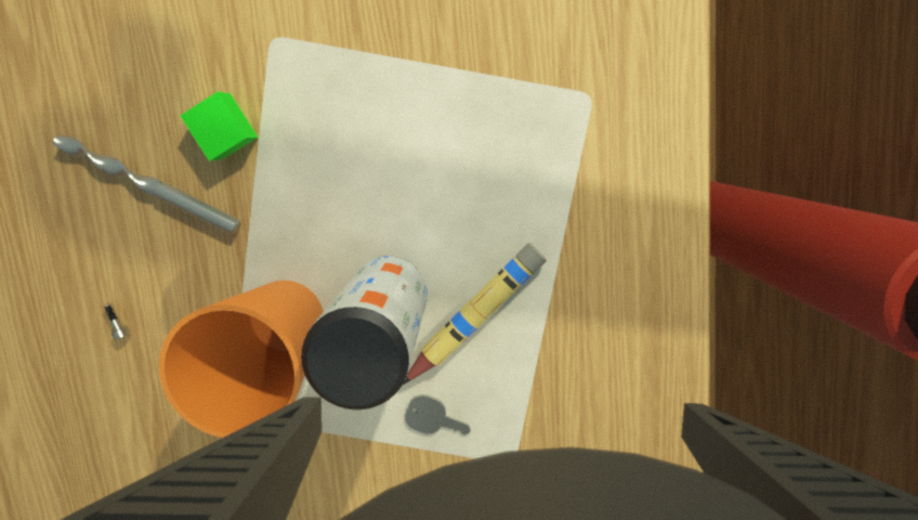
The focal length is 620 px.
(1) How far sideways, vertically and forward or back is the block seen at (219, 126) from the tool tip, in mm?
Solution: 161 millimeters to the left, 73 millimeters up, 269 millimeters forward.
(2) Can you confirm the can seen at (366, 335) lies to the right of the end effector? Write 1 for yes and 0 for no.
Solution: 0
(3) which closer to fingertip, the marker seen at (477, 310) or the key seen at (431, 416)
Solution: The marker.
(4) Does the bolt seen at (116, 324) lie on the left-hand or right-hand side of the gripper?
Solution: Left.
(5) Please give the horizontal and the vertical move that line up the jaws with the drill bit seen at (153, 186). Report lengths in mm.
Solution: 213 millimeters to the left, 34 millimeters up.
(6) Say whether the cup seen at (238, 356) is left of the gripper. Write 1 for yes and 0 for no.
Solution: 1
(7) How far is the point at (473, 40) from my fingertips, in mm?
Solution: 313 millimeters.
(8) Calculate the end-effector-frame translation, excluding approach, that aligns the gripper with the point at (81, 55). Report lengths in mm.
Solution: 256 millimeters to the left, 118 millimeters up.
